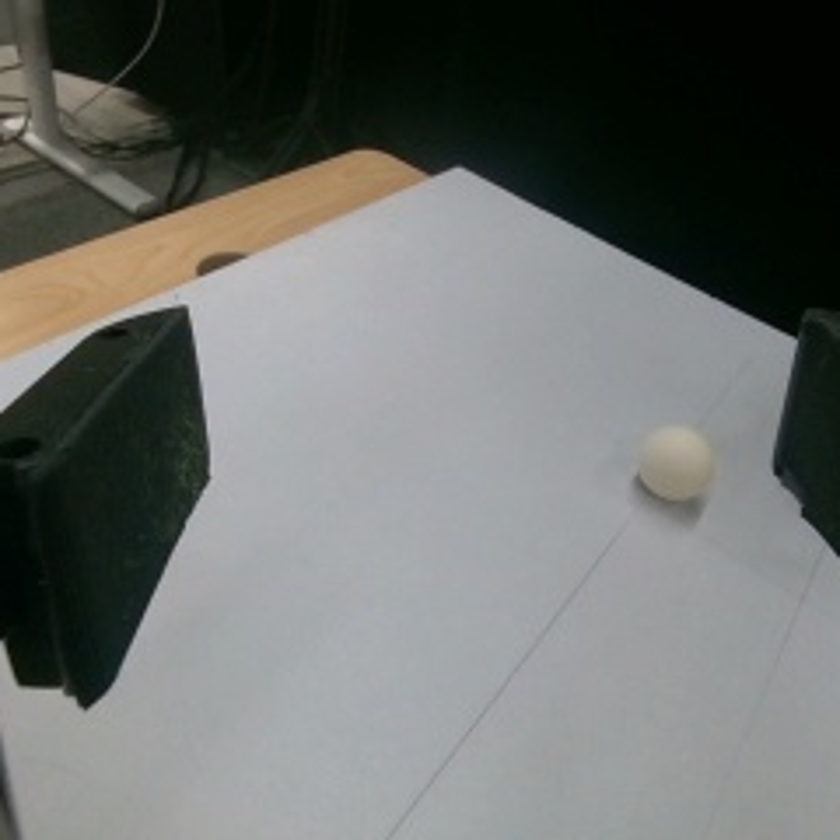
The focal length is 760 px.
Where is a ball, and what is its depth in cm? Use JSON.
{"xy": [680, 467], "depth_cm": 39.4}
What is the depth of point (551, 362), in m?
0.49
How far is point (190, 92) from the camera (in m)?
1.86
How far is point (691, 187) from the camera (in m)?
1.19
